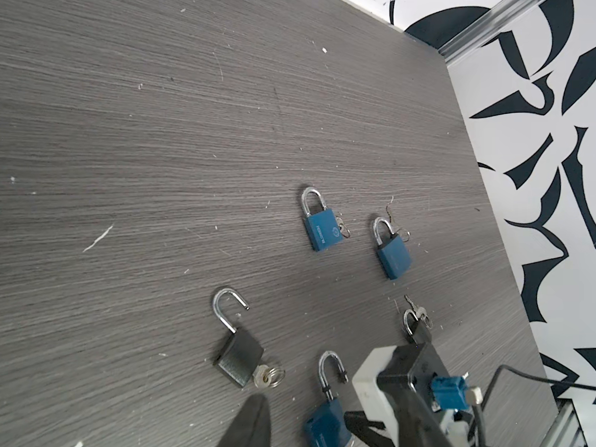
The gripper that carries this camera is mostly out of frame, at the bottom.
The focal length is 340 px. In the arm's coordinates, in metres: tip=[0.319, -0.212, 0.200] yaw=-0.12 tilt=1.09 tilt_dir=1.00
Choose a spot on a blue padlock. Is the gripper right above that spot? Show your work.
Blue padlock: pixel (326, 226)
Where the gripper would land: (141, 408)
Gap right in the image ≈ 0.139 m
Gap up in the image ≈ 0.156 m
Image right, in the arm's axes = (cos(yaw), sin(yaw)) = (cos(-0.12), sin(-0.12)) = (0.993, -0.120)
Image up, in the arm's axes = (-sin(yaw), cos(yaw)) = (0.120, 0.993)
Move = gap right × image right + gap up × image up = 0.139 × (0.993, -0.120) + 0.156 × (0.120, 0.993) = (0.157, 0.138) m
Target = tip + move = (0.319, -0.212) + (0.157, 0.138) = (0.476, -0.074) m
Length of the move = √(0.157² + 0.138²) = 0.209 m
Lined up (within 0.02 m)? 0.209 ≥ 0.02, so no
